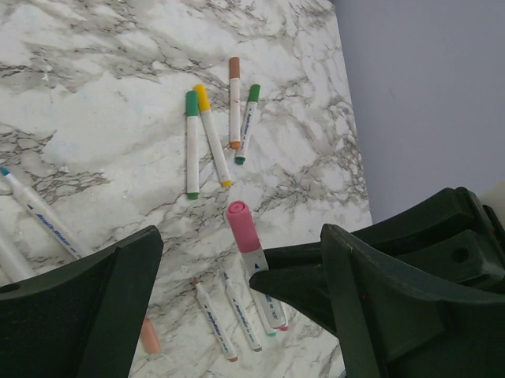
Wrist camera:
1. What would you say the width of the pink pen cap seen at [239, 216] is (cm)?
1.2
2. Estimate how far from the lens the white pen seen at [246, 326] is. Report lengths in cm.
36.9
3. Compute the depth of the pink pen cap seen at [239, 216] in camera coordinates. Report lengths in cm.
16.1
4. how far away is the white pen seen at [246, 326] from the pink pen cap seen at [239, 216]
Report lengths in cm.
25.5
